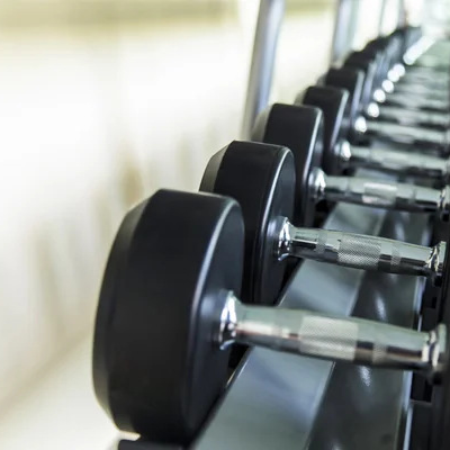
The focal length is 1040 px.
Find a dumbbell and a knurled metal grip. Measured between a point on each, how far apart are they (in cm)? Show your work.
Dumbbell: pixel (207, 318), depth ≈ 63.0 cm
Knurled metal grip: pixel (331, 338), depth ≈ 64.5 cm
Gap across the image ≈ 7.6 cm
Depth gap = 64.5 − 63.0 = 1.5 cm
Distance = √(gap across the image² + depth gap²) = √(7.6² + 1.5²) = 7.7 cm
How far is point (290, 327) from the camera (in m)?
0.65
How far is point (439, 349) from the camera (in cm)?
62.7
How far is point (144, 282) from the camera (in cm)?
60.6
